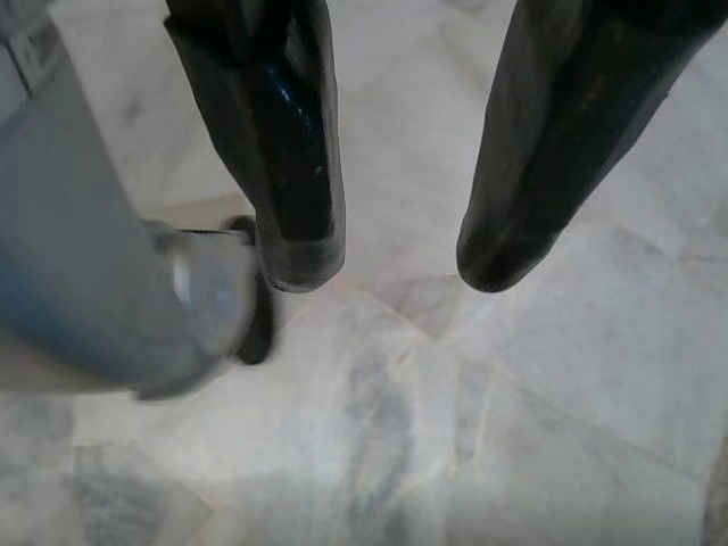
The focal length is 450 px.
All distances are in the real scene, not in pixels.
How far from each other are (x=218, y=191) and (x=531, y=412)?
51.4cm

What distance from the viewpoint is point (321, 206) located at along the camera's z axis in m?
0.068

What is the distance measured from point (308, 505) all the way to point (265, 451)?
0.087m

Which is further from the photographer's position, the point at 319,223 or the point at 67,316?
the point at 67,316

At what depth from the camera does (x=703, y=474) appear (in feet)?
1.975

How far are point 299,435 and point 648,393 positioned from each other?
1.566 ft

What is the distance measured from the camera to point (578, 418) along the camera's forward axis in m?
0.602

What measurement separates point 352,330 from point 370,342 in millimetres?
29

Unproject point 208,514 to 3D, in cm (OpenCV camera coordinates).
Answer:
(-19.6, 29.2, 55.4)

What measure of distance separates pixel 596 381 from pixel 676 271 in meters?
0.205

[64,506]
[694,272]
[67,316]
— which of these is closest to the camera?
[67,316]

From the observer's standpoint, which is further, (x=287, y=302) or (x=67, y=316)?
(x=287, y=302)

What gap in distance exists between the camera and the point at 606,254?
64.1 cm

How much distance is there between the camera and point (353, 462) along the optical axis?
0.574 m

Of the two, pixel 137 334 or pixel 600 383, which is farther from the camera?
pixel 600 383

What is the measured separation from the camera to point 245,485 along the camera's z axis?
22.10 inches

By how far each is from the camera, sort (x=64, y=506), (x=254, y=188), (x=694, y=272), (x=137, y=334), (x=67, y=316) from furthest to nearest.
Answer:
(x=694, y=272), (x=64, y=506), (x=137, y=334), (x=67, y=316), (x=254, y=188)

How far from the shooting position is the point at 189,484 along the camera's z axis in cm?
55.8

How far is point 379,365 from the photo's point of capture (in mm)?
594

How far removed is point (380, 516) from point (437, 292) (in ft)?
0.972

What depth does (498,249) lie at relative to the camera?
8.4 cm

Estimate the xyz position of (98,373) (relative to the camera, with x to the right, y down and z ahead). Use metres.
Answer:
(-0.109, 0.038, 0.181)

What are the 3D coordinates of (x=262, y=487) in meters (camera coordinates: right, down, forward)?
(-0.131, 0.261, 0.562)
